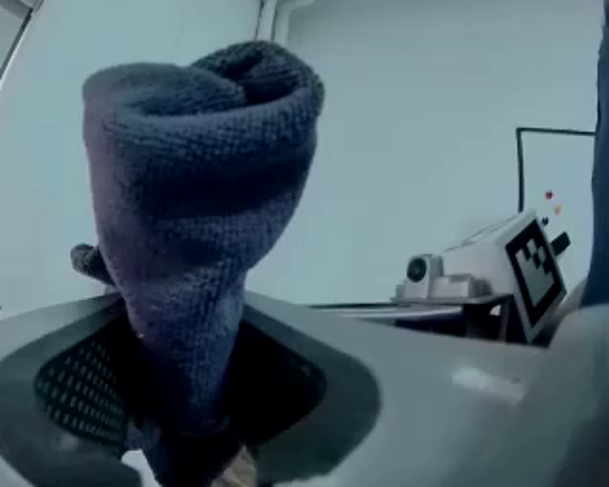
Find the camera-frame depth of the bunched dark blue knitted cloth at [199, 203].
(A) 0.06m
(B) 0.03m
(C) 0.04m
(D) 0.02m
A
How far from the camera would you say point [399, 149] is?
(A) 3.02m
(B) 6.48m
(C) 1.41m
C
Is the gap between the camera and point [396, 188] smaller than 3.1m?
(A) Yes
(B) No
A
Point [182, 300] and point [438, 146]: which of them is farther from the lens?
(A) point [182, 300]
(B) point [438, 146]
B
